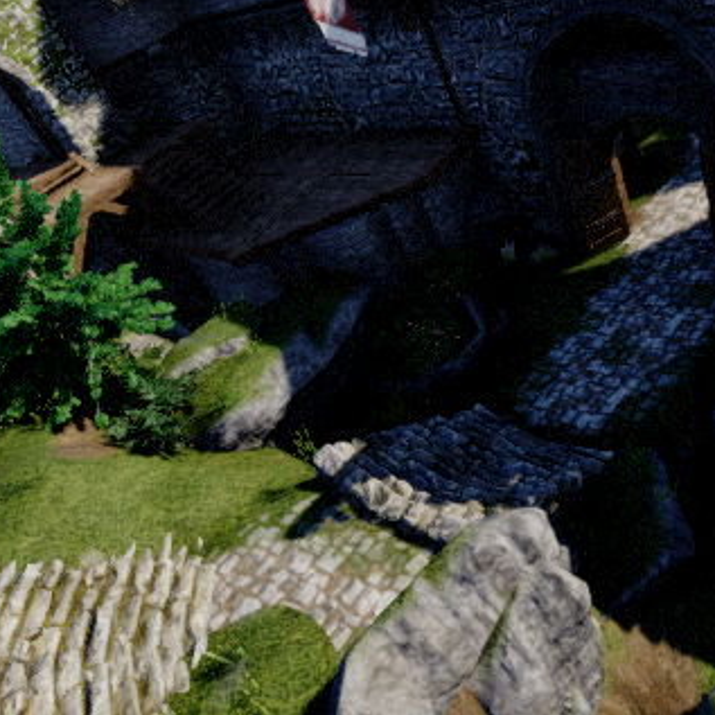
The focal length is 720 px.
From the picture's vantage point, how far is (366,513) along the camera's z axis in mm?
12238

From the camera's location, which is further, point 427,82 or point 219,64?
point 219,64

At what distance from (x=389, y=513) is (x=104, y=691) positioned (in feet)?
14.9

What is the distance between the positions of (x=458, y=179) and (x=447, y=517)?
11.2m

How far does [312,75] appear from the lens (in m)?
21.9

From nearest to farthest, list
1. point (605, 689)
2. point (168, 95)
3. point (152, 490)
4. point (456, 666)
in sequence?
point (456, 666) → point (605, 689) → point (152, 490) → point (168, 95)

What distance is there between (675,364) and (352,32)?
399 inches

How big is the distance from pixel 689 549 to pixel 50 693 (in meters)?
9.52

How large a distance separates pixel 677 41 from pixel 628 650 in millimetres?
11198

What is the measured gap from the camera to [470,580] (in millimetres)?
9463

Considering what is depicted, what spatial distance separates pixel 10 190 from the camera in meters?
15.6

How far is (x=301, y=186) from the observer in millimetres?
20744

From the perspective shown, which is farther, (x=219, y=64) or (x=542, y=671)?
(x=219, y=64)

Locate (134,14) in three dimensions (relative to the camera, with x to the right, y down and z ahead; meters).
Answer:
(-6.64, -10.41, 21.99)

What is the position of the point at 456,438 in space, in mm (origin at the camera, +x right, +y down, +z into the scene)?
(1970, 1528, 13942)

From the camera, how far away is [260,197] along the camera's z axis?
2094 centimetres

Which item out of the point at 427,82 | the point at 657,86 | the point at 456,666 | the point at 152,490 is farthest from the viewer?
the point at 427,82

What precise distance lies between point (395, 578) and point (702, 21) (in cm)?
1171

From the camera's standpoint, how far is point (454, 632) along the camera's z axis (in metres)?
9.36

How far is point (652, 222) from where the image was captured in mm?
19060

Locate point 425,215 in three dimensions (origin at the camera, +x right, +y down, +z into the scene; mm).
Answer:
(1867, -3840, 18983)

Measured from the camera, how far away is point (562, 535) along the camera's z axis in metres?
12.1

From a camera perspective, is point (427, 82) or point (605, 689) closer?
point (605, 689)
